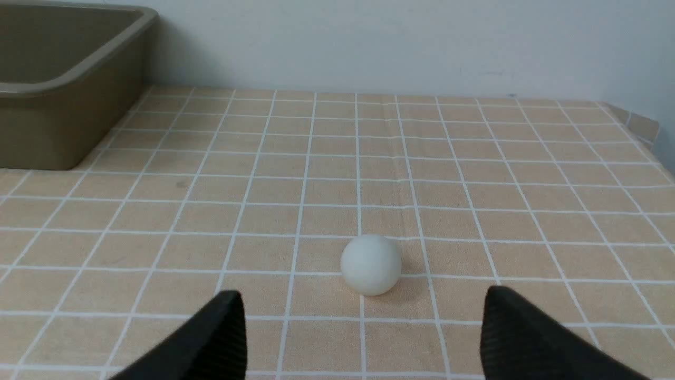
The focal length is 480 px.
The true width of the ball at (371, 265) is 4.0cm.
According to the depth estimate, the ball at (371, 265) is 29.7cm from the camera.
